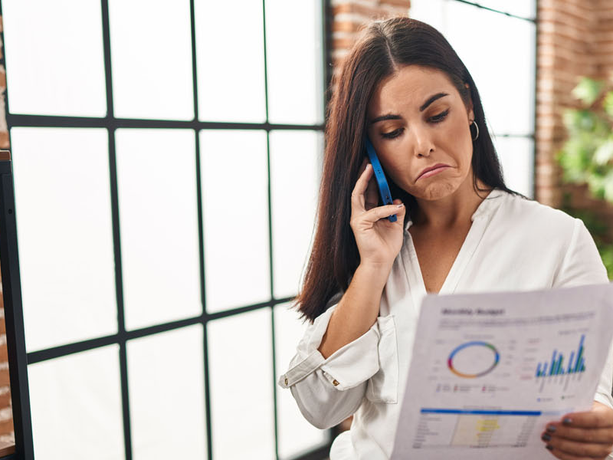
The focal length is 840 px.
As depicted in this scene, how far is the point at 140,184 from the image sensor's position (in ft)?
7.79

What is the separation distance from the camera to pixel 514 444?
1.06 metres

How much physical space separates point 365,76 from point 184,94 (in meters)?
1.38

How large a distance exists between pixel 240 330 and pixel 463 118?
168 cm

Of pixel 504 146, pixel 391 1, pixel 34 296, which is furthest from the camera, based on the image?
pixel 504 146

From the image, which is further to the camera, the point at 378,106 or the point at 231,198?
the point at 231,198

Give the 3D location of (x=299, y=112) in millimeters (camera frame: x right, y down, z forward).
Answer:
(-16, -398, 2876)

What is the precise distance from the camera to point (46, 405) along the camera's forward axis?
7.13 ft

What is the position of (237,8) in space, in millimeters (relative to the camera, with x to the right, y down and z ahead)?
(-203, -674, 2614)

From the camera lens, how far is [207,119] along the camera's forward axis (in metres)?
2.55

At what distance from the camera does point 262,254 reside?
2777 millimetres

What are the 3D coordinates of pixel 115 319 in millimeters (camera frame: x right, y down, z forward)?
(-493, 236, 2321)

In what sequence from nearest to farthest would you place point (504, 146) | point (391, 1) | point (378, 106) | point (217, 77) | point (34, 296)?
point (378, 106) → point (34, 296) → point (217, 77) → point (391, 1) → point (504, 146)

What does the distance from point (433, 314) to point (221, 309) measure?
1795 mm

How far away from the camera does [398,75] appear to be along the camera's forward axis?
3.80ft

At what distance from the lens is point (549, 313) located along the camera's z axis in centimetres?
92

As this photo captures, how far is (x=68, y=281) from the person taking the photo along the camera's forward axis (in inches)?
86.2

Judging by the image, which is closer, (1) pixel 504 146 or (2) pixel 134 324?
(2) pixel 134 324

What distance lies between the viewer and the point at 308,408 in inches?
50.7

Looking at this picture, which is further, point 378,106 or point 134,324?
point 134,324

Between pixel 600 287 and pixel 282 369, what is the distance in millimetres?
2101

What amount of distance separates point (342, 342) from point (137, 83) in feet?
4.43

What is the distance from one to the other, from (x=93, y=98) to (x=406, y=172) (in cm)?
127
